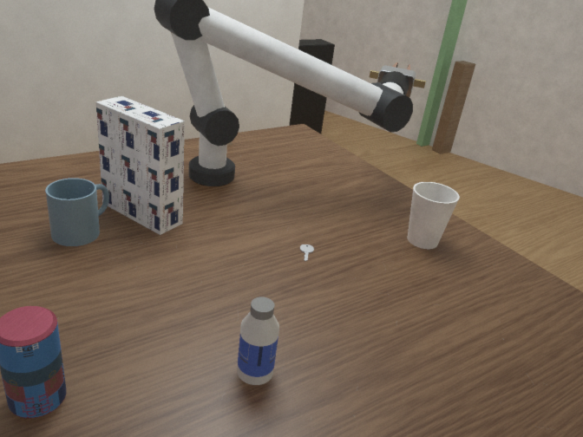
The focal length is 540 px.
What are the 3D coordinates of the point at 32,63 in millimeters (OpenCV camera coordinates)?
(-580, -347, 1195)

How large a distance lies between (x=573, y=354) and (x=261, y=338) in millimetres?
512

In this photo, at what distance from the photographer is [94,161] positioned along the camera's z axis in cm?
123.4

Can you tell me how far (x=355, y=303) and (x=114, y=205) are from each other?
50.8 cm

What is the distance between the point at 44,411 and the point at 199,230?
18.37 inches

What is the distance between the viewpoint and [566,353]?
848mm

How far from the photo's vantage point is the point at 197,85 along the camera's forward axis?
1083 millimetres

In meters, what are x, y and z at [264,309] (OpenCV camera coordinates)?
(-0.034, 0.114, 0.673)

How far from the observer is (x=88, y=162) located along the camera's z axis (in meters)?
1.226

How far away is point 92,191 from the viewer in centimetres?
96.0

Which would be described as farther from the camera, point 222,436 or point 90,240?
point 90,240

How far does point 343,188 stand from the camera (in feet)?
4.146

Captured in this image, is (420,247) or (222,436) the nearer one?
(222,436)

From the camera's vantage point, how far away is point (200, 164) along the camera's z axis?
3.935 feet

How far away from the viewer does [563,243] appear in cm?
259.2

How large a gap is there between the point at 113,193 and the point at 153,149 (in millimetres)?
177

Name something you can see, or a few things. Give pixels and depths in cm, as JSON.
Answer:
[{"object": "box", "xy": [141, 162], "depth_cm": 95.6}, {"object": "mug", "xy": [75, 213], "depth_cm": 90.9}, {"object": "cup", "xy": [430, 213], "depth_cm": 102.2}, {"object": "bottle", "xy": [258, 342], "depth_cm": 67.9}]

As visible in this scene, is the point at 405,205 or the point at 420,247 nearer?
the point at 420,247
